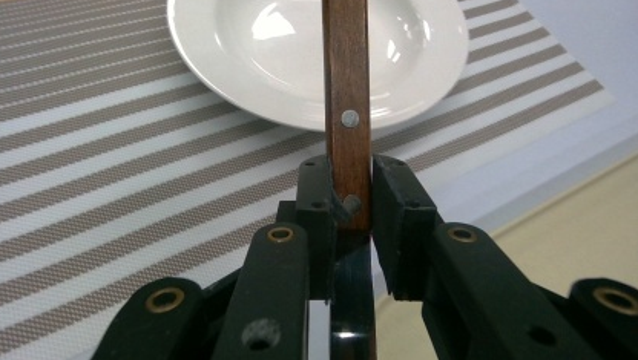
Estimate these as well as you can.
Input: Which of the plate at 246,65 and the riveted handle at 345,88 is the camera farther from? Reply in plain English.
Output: The plate is the more distant one.
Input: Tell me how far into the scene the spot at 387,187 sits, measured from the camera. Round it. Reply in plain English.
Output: Depth: 3 in.
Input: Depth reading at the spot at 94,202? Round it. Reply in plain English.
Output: Maybe 7 in.
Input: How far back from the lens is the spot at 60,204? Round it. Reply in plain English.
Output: The spot at 60,204 sits about 7 in away.
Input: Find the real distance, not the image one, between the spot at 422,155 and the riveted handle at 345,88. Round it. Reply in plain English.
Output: roughly 6 in
